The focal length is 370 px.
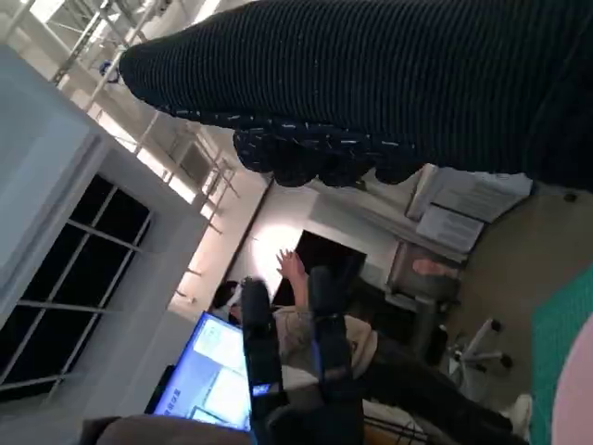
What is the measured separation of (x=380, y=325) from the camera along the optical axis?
2.842 metres

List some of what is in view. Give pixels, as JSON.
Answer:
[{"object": "glowing screen", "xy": [215, 372]}, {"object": "person", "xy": [306, 324]}]

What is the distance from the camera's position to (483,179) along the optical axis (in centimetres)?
289.9

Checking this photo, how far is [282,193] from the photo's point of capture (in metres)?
4.564

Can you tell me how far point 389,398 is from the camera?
1686mm
